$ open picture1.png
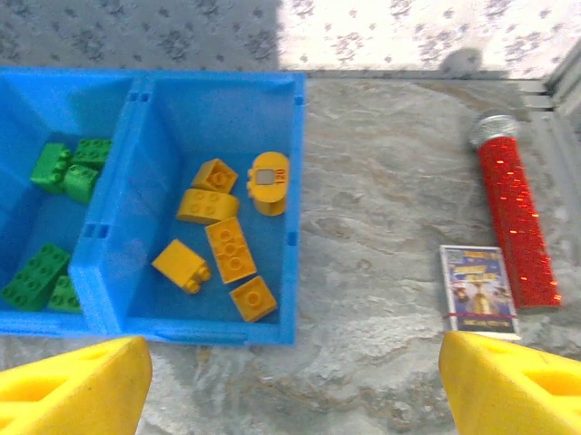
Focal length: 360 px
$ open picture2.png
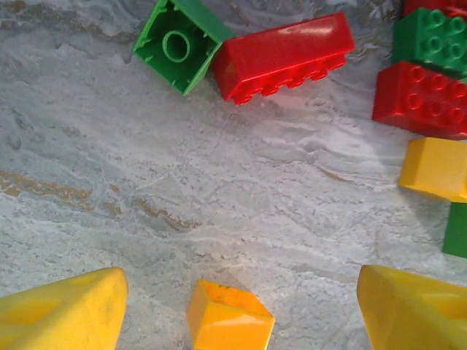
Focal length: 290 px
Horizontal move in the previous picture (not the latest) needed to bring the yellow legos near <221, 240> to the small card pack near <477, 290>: right.
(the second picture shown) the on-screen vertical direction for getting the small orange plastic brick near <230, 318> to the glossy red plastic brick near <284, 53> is up
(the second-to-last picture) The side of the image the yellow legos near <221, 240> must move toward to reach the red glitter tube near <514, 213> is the right.
